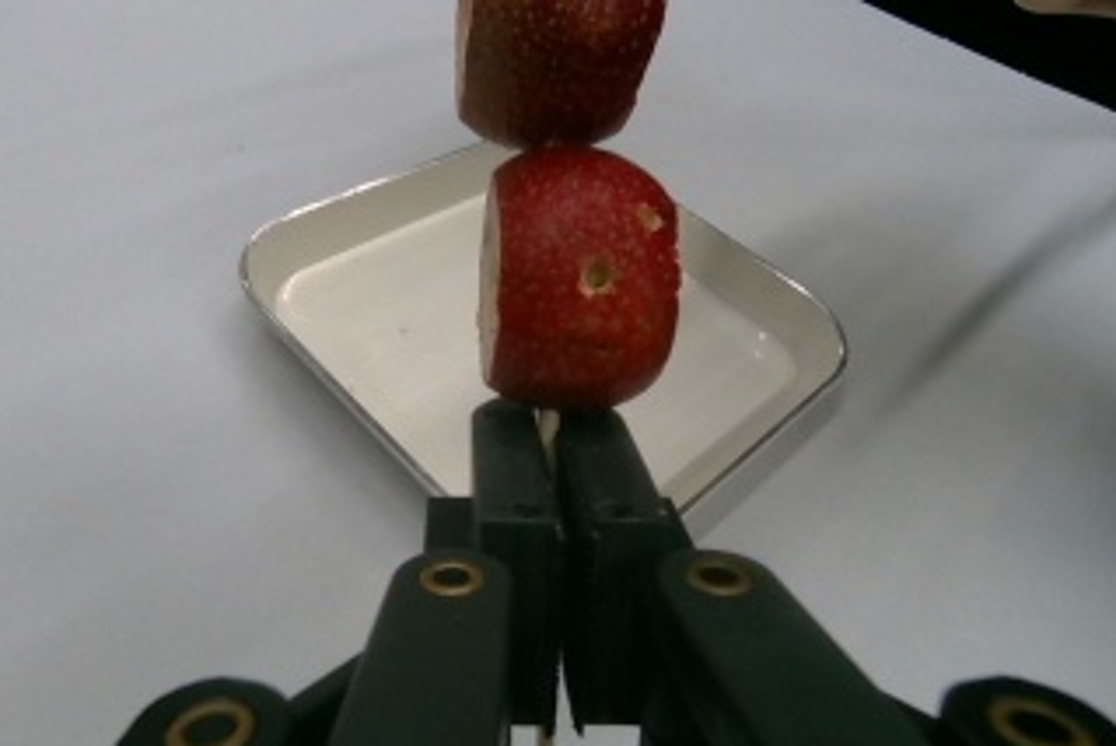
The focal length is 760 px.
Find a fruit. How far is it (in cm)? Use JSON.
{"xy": [578, 309], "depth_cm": 9.0}
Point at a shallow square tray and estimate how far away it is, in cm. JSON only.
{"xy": [355, 267], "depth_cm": 25.3}
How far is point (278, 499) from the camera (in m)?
0.20
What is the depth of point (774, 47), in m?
0.42
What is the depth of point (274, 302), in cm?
23.7
